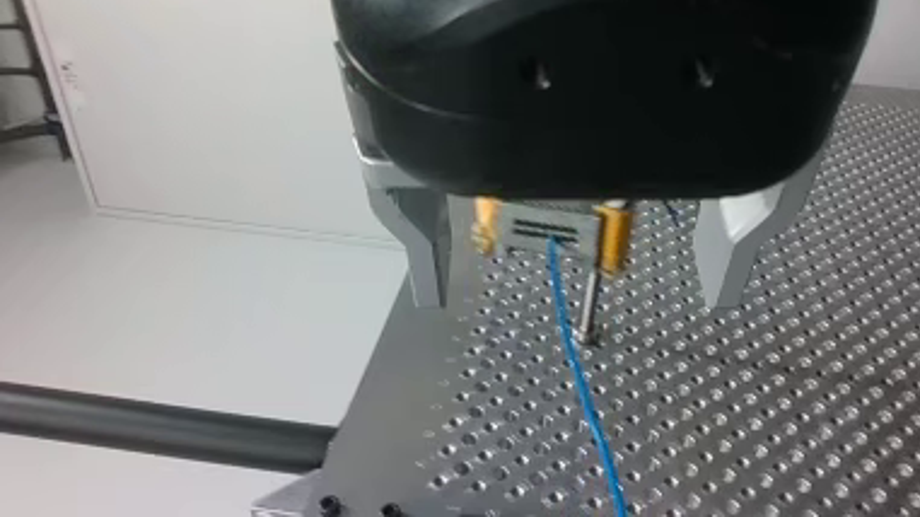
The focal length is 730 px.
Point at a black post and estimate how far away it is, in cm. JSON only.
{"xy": [129, 426], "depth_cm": 43.9}
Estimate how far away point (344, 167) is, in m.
1.60
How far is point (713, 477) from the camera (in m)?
0.40
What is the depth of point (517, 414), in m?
0.43
